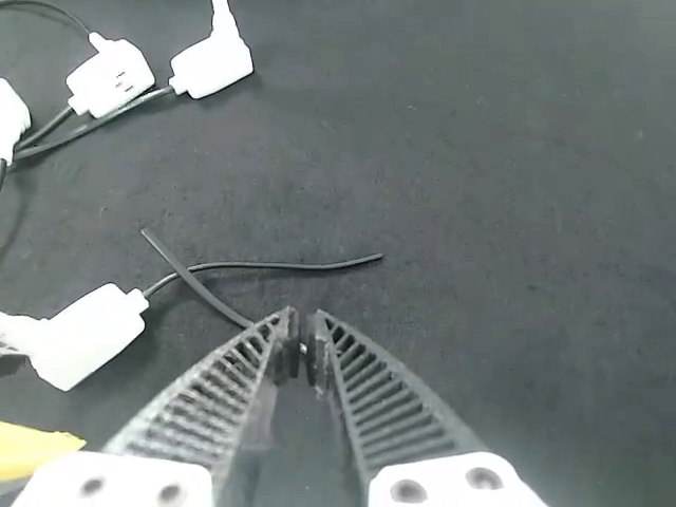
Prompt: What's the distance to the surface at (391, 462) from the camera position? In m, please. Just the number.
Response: 0.082

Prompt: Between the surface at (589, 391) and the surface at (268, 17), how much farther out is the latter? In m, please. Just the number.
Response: 0.131

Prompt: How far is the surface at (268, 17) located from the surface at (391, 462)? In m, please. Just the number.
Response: 0.344

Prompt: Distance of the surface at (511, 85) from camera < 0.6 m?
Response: yes

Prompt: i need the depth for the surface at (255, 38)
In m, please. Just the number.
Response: 0.343

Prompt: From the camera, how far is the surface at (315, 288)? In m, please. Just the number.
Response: 0.253

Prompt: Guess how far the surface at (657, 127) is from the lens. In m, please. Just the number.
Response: 0.288

